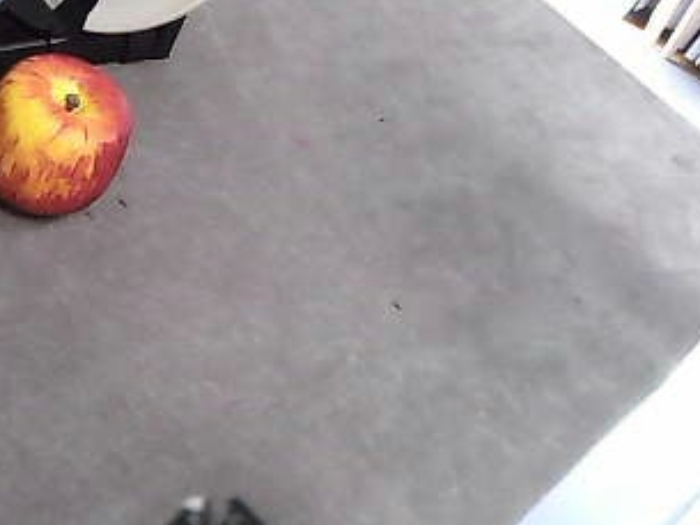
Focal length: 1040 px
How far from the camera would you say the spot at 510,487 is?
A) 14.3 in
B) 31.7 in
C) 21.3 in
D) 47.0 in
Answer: C
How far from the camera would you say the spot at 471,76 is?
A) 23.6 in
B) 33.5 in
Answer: B
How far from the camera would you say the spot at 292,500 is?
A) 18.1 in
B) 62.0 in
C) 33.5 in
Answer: A
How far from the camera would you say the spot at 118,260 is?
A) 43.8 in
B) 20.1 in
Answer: B
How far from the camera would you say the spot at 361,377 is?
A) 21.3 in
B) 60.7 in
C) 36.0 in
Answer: A
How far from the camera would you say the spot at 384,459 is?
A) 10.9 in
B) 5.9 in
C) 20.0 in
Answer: C
